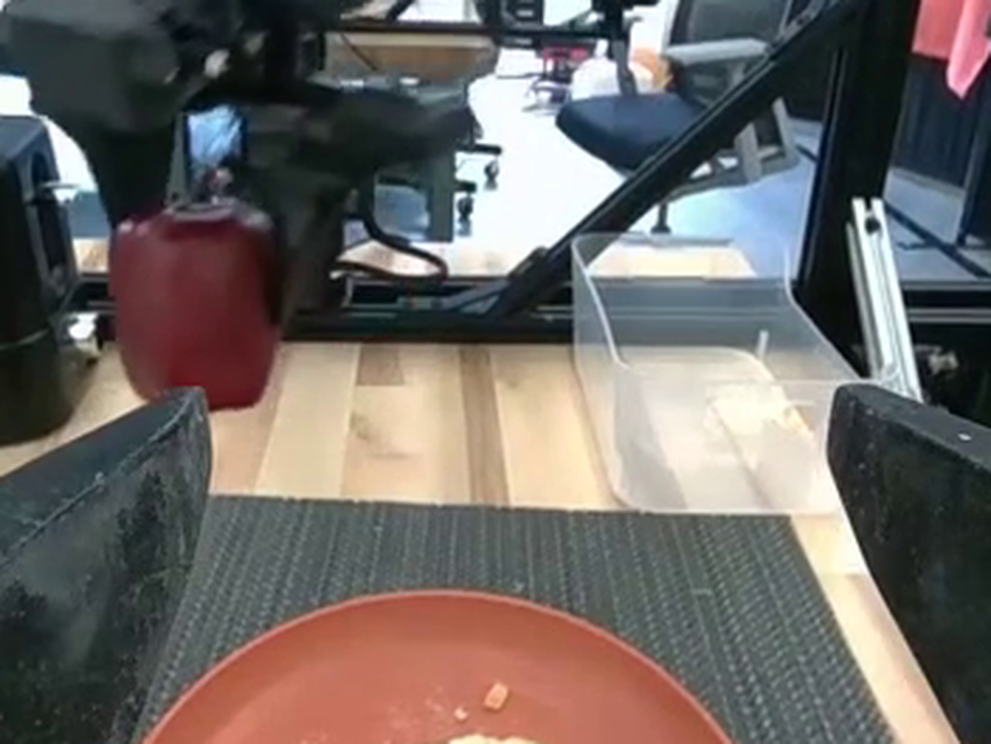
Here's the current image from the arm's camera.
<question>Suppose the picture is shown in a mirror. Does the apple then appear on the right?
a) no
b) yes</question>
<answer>b) yes</answer>
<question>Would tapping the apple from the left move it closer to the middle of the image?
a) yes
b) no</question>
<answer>a) yes</answer>
